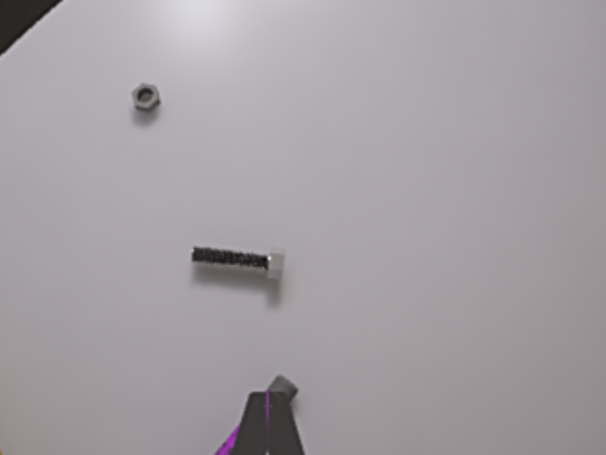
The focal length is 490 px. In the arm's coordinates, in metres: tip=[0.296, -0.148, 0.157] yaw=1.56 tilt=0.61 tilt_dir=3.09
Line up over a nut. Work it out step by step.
Nut: pixel (146, 91)
Where the gripper would land if it went straight down: (264, 372)
Offset right in the picture ≈ -0.059 m
Offset up in the picture ≈ 0.139 m
Picture right, in the arm's axes = (cos(yaw), sin(yaw)) = (cos(1.56), sin(1.56)) = (0.011, 1.000)
Picture up, in the arm's axes = (-sin(yaw), cos(yaw)) = (-1.000, 0.011)
Move = offset right × picture right + offset up × picture up = -0.059 × (0.011, 1.000) + 0.139 × (-1.000, 0.011) = (-0.140, -0.057) m
Goal = tip + move = (0.296, -0.148) + (-0.140, -0.057) = (0.156, -0.205) m
Length of the move = √((-0.140)² + (-0.057)²) = 0.151 m
Already lined up (within 0.02 m)? 0.151 ≥ 0.02, so no
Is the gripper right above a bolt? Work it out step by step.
Bolt: pixel (242, 260)
Where the gripper would land if it went straight down: (264, 372)
Offset right in the picture ≈ -0.010 m
Offset up in the picture ≈ 0.051 m
Picture right, in the arm's axes = (cos(yaw), sin(yaw)) = (cos(1.56), sin(1.56)) = (0.011, 1.000)
Picture up, in the arm's axes = (-sin(yaw), cos(yaw)) = (-1.000, 0.011)
Move = offset right × picture right + offset up × picture up = -0.010 × (0.011, 1.000) + 0.051 × (-1.000, 0.011) = (-0.051, -0.009) m
Goal = tip + move = (0.296, -0.148) + (-0.051, -0.009) = (0.245, -0.157) m
Length of the move = √((-0.051)² + (-0.009)²) = 0.052 m
Lined up (within 0.02 m)? 0.052 ≥ 0.02, so no
